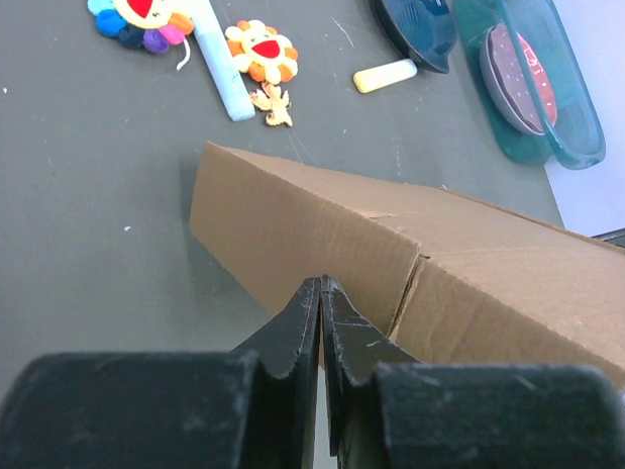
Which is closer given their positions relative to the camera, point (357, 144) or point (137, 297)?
point (137, 297)

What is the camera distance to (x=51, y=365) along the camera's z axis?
35mm

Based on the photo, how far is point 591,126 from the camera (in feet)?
2.177

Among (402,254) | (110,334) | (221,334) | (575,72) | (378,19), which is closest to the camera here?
(402,254)

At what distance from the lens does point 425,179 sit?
46.7 centimetres

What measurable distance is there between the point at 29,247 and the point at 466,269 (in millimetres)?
231

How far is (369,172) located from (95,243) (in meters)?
0.263

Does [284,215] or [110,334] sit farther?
[110,334]

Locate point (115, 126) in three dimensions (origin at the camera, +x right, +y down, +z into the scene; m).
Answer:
(-0.134, -0.073, 0.270)

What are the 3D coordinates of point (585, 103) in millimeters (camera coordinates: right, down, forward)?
(474, -227, 672)

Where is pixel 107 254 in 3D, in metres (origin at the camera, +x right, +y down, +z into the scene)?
(-0.127, 0.012, 0.245)

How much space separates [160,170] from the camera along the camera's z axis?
27.9cm

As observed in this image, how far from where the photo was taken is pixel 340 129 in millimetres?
403

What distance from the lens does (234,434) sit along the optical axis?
1.22 inches

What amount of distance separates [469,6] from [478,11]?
0.072 ft

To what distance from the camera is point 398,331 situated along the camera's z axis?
13.2cm

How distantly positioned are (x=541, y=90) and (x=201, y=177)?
0.697 m

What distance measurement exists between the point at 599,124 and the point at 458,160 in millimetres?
336

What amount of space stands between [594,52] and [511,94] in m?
0.225

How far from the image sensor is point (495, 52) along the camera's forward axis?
591mm

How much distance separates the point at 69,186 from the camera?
0.243m

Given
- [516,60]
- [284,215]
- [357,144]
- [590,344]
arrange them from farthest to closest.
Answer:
1. [516,60]
2. [357,144]
3. [284,215]
4. [590,344]
